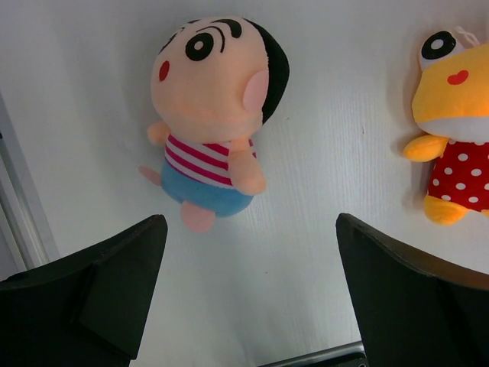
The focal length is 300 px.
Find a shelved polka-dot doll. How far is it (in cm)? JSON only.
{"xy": [451, 103], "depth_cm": 27.1}
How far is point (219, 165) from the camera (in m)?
0.23
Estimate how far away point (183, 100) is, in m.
0.21
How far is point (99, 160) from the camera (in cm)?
30.2
